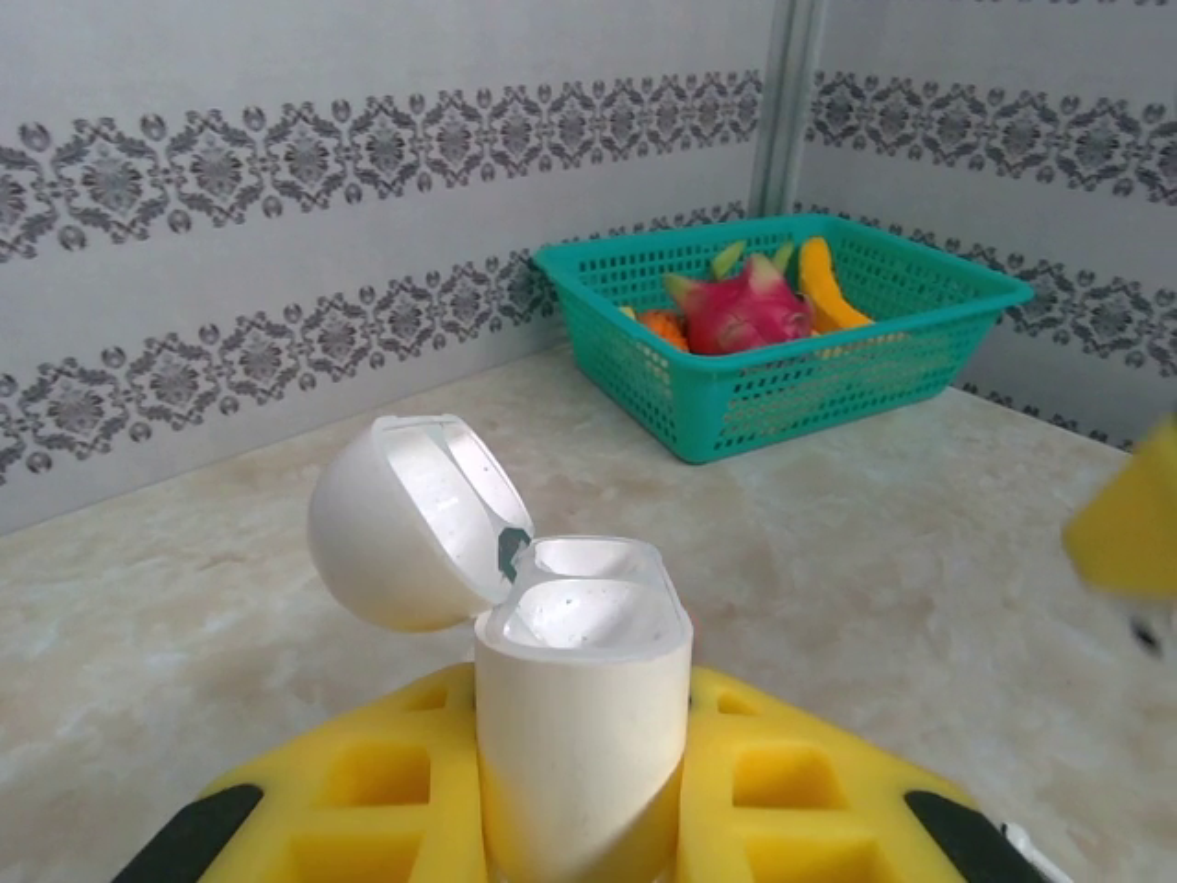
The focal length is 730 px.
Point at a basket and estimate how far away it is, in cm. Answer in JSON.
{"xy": [708, 405], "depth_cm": 49.1}
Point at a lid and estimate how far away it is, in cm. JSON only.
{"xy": [418, 523], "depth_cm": 6.1}
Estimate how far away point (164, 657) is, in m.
0.382
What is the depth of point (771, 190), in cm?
80.6
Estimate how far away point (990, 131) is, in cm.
63.9
